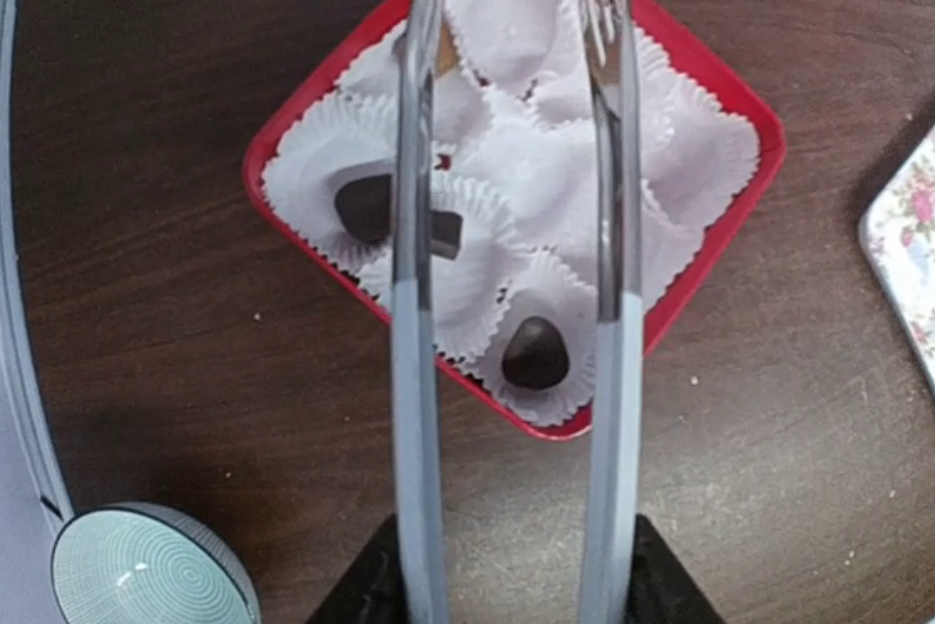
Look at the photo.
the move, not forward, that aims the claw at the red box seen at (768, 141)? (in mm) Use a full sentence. Pointing the fingers straight at the red box seen at (768, 141) calls for a shift of 124 mm right and 31 mm up.
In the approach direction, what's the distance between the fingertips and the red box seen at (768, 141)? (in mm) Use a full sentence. The axial distance from the jaws to the red box seen at (768, 141) is 193 mm.
